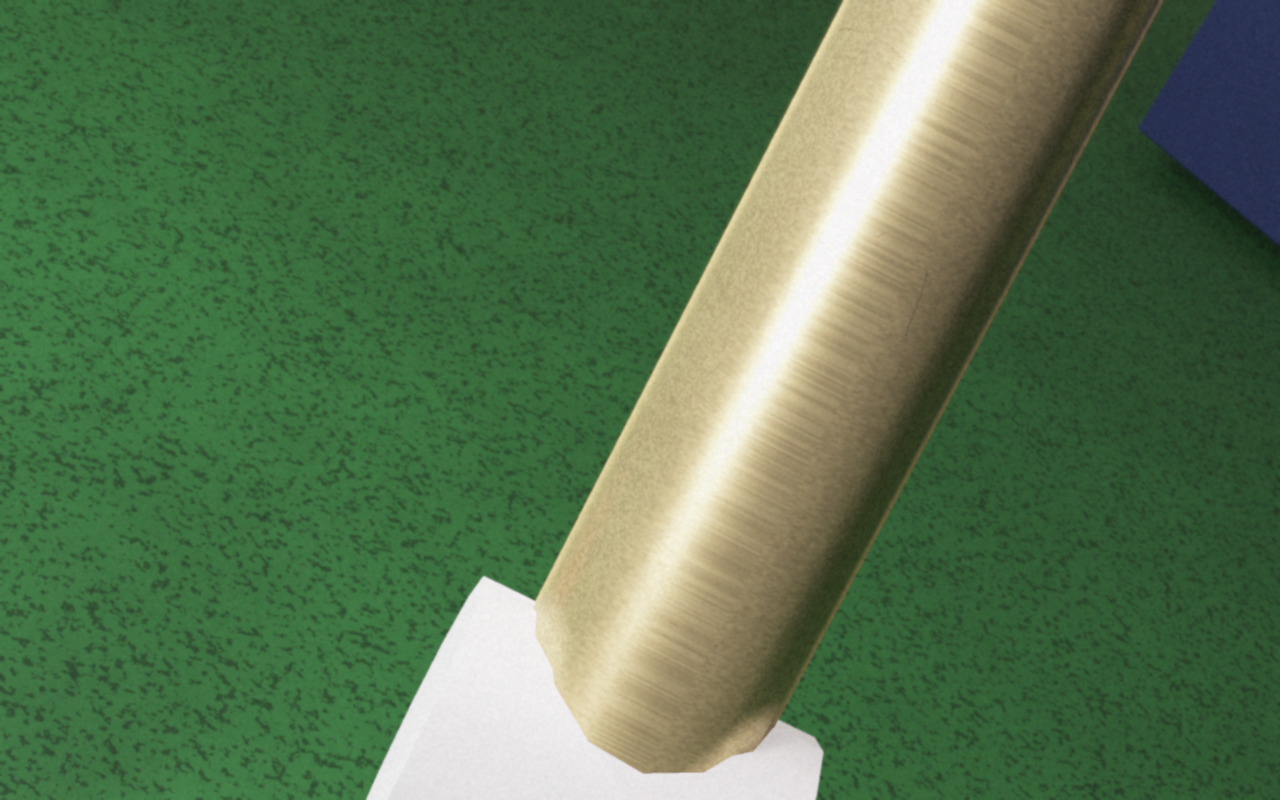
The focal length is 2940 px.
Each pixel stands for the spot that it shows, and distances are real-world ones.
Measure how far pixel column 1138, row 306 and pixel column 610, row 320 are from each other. 33.9 centimeters.
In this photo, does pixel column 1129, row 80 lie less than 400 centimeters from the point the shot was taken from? Yes.
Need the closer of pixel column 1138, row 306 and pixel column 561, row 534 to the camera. Pixel column 561, row 534.
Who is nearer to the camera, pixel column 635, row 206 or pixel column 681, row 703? Pixel column 681, row 703.
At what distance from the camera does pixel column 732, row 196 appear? 123.3 centimeters.
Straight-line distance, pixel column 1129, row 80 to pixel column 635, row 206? 49.7 centimeters.
